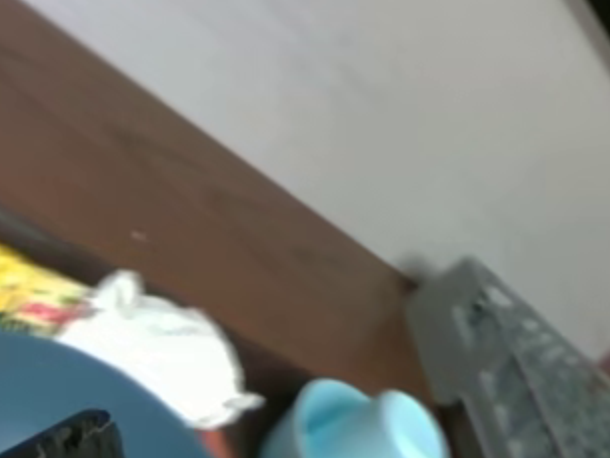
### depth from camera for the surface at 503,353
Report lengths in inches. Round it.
About 26 in.

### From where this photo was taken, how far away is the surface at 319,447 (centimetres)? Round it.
About 40 cm.

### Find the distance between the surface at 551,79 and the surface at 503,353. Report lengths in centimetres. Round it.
About 31 cm.

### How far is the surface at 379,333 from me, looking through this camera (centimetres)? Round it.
About 67 cm.

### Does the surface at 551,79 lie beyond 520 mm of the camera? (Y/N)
Y.

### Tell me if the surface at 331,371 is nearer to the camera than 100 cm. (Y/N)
Y.

